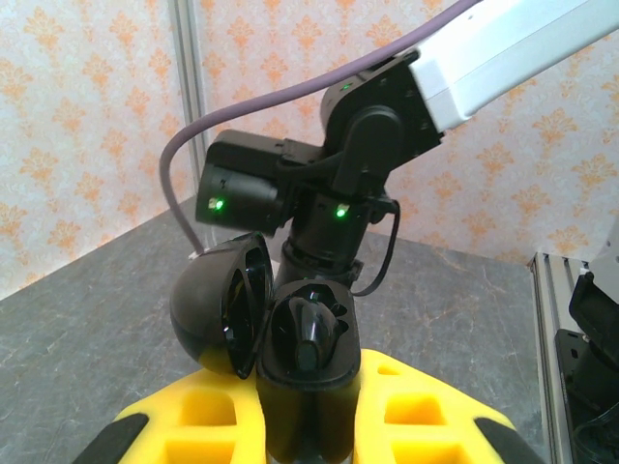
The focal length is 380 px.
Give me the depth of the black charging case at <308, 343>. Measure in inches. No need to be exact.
approximately 3 inches
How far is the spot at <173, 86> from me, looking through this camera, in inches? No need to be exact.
approximately 31 inches
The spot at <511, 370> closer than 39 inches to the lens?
yes
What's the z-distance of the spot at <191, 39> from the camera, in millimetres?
approximately 769 millimetres
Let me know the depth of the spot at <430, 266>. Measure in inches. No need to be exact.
approximately 25 inches
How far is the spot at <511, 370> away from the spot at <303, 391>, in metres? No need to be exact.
approximately 0.47 metres
